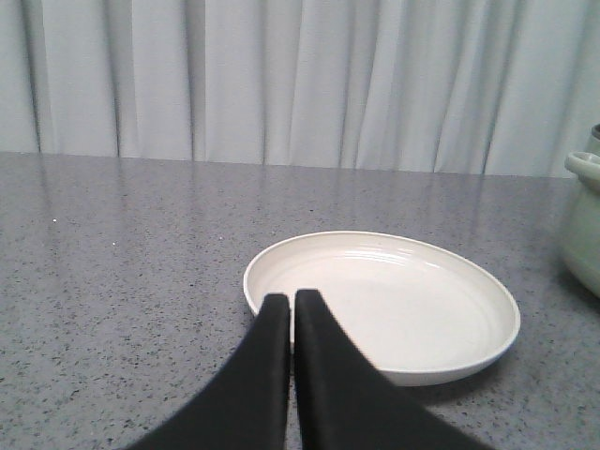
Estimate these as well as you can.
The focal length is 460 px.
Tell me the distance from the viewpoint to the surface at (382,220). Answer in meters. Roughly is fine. Somewhere near 0.55 meters.
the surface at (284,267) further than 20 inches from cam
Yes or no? No
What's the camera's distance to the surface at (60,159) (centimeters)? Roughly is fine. That's 74 centimeters.
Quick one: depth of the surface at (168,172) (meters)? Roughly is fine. Close to 0.71 meters.
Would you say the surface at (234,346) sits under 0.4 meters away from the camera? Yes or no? Yes
